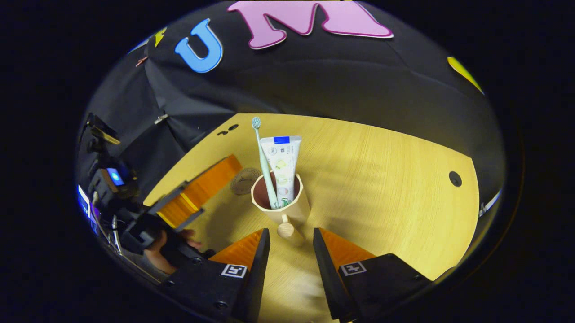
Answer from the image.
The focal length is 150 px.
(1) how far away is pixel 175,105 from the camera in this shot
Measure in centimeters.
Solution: 64.7 cm
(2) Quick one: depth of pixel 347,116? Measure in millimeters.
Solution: 417 mm
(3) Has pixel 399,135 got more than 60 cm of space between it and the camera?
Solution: no
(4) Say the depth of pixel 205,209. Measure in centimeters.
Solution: 31.0 cm
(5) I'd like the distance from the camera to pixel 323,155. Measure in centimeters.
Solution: 34.9 cm
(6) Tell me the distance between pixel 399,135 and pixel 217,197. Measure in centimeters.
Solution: 54.8 cm
